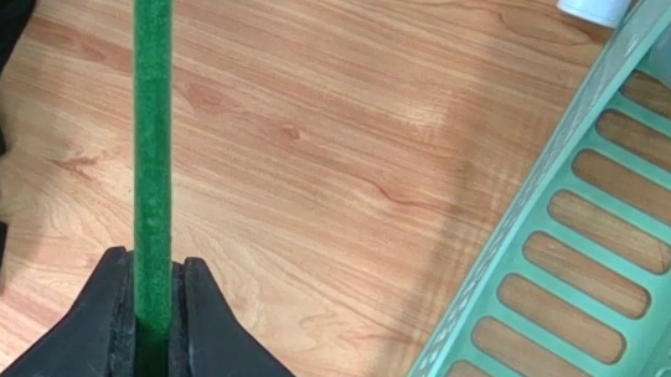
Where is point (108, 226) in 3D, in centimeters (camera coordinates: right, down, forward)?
(-11.5, 1.9, 39.4)

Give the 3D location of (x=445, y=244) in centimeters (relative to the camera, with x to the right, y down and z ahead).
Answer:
(4.9, 2.7, 40.0)

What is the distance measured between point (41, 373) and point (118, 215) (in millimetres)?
323

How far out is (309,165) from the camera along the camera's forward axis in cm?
40.8

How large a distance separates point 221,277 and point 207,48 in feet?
0.404

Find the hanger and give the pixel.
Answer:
(154, 14)

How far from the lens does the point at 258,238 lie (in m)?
0.396

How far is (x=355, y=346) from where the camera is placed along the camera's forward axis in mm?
384

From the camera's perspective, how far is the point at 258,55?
16.66 inches

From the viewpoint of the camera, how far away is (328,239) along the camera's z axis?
0.397 m

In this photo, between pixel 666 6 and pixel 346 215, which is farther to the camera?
pixel 346 215

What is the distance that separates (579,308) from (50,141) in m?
0.269

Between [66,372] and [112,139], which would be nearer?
[66,372]

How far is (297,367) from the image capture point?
0.380 meters

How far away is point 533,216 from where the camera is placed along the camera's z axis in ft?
1.320

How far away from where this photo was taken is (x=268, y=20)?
0.429 metres

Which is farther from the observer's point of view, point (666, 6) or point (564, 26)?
point (564, 26)

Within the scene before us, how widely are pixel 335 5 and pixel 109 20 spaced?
0.402 ft
